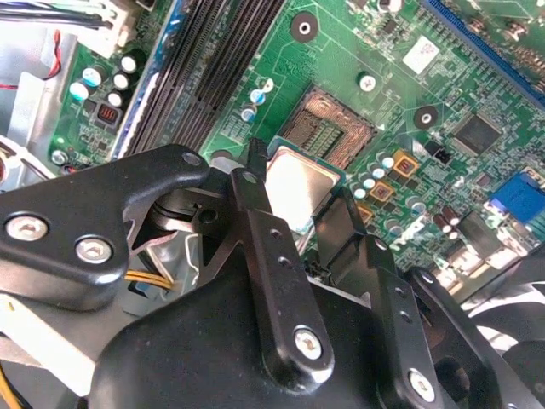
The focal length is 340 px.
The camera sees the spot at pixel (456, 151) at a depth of 17.9 centimeters.
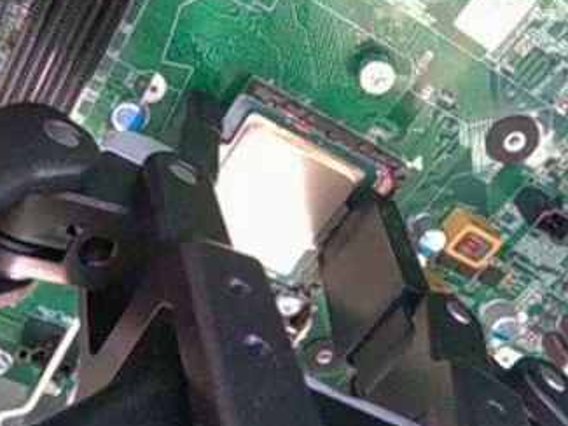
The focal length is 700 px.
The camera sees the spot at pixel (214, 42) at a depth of 14.0 centimeters.
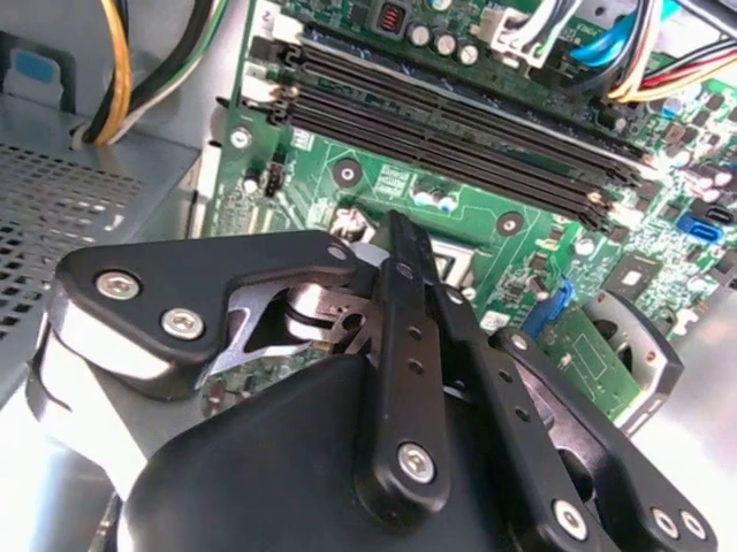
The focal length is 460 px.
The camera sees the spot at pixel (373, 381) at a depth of 8.2 centimeters.
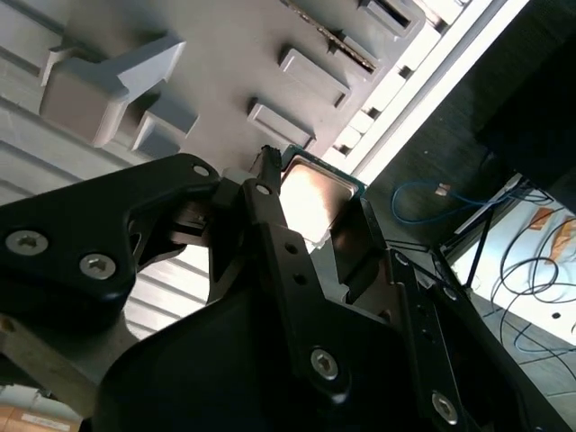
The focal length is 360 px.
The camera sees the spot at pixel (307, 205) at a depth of 15.2 centimeters.
